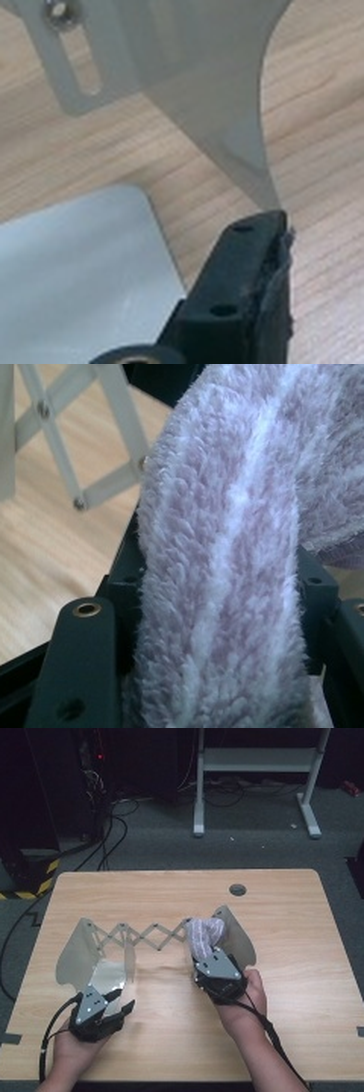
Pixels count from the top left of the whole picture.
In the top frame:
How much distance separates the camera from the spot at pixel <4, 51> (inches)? 11.1 in
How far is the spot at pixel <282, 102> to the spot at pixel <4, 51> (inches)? 4.7 in
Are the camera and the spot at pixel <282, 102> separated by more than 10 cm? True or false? True
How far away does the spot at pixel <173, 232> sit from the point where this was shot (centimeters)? 18.9 cm
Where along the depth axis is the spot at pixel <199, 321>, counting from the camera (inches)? 3.0 in
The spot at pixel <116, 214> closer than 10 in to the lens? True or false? True
